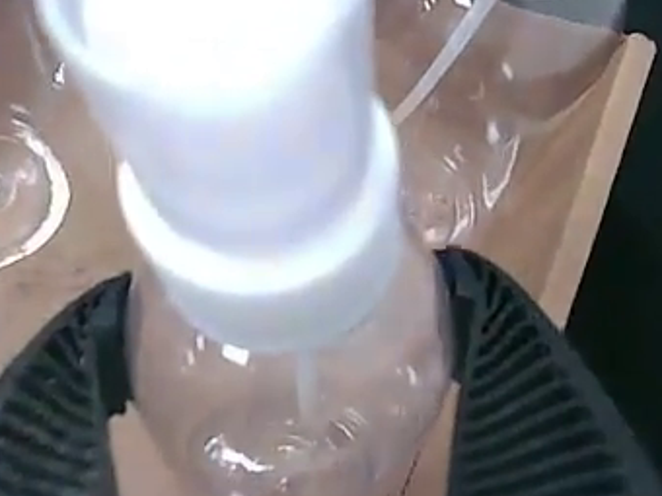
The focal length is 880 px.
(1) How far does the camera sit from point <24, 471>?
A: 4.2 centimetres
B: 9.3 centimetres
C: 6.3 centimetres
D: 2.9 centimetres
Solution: B
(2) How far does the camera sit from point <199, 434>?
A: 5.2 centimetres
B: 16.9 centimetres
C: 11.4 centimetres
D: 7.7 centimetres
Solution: C
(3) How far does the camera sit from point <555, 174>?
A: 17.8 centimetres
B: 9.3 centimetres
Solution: A
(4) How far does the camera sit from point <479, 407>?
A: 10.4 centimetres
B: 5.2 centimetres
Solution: A
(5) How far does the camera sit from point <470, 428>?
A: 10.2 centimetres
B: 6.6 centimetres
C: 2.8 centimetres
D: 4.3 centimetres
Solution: A
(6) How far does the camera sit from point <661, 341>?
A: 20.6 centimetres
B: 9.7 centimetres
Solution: A
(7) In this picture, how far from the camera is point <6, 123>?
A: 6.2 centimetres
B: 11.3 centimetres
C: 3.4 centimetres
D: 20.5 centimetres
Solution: D
